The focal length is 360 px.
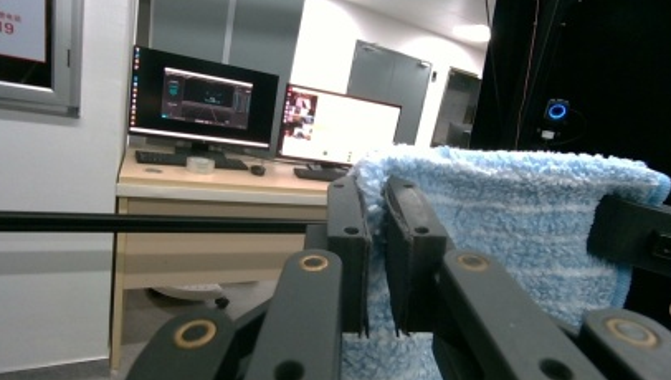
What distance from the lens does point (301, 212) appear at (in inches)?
56.04

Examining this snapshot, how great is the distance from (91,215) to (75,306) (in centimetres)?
50.4

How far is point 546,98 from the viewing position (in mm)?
1372

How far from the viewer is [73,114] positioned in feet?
3.295

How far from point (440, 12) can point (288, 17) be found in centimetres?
211.1

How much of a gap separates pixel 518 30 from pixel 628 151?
1.859 ft

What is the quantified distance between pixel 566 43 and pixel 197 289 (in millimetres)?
1879

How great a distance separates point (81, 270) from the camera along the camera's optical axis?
113.4 cm

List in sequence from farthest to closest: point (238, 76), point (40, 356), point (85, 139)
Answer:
point (238, 76) → point (40, 356) → point (85, 139)

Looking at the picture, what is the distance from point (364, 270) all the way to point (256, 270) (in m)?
1.444

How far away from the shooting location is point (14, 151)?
96.5 centimetres

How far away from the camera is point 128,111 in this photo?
1411 millimetres

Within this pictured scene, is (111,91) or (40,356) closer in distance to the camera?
(111,91)

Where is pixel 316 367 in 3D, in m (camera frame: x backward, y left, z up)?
(-0.048, 0.003, -0.024)

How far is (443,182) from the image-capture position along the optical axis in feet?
0.420

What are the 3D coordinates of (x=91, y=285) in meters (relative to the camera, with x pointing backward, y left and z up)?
(-1.159, 0.797, -0.311)

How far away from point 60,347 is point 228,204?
0.714 metres

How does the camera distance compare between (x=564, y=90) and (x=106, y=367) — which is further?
(x=564, y=90)

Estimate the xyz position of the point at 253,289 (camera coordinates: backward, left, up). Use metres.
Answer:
(-1.991, 0.455, -0.555)

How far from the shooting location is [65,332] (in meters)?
1.164

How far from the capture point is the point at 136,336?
1.463m

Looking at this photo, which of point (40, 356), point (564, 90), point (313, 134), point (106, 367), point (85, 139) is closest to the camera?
point (85, 139)

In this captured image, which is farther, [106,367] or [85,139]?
[106,367]
